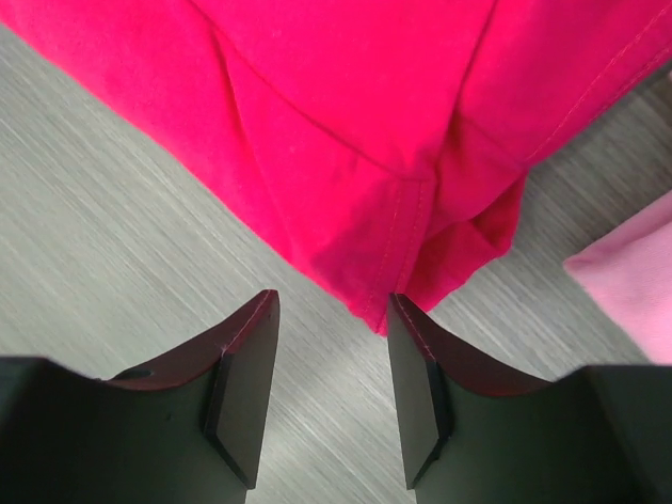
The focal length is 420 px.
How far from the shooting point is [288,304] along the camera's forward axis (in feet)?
0.71

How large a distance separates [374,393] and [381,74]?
0.501 ft

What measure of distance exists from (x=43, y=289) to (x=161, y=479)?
29.1 centimetres

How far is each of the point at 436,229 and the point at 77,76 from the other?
16.2cm

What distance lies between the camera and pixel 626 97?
5.22 inches

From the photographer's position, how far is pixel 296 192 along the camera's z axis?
15.9 centimetres

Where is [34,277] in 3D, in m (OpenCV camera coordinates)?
(-0.209, 0.017, 0.288)

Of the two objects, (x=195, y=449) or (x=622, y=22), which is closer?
(x=195, y=449)

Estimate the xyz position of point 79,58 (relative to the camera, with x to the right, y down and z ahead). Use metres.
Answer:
(-0.105, -0.080, 0.170)

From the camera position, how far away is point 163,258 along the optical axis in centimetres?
23.6

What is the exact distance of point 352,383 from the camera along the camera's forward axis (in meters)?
0.22

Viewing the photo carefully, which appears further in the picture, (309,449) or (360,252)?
(309,449)

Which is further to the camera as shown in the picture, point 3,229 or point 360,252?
point 3,229

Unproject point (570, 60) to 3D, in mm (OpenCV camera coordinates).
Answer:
(69, -57, 121)

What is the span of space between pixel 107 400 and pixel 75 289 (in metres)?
0.28

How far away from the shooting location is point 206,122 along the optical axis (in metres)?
0.16

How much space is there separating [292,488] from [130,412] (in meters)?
0.26

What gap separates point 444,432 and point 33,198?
28.6cm

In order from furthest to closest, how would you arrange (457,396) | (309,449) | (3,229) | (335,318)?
(3,229) > (309,449) > (335,318) > (457,396)

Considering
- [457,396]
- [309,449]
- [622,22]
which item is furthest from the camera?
[309,449]

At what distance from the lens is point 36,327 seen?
31.0 centimetres

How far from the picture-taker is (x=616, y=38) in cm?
11.7

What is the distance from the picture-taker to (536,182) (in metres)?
0.15
